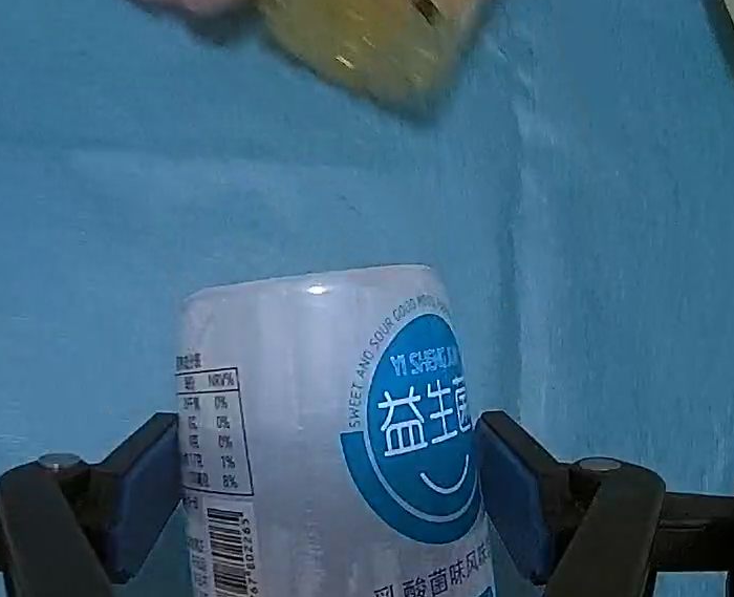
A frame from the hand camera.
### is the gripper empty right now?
no, it isn't

### Who's closer to the camera, point [661, 177] or point [123, 219]? Tell me briefly.
Going with point [123, 219].

### Which is closest to the camera between point [196, 260] and point [571, 24]? Tell me briefly.
Pretty sure it's point [196, 260].

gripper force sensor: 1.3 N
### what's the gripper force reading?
1.3 N

### So is the round blue label near [421, 434] further from the camera than 20 cm, would you say?
No

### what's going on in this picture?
a gripper is closed around a white bottle or can with a blue round logo and chinese text, over a blue surface with a blurry yellowish object at the top.

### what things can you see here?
white drink container, black gripper jaws, blue surface, blurry yellowish object

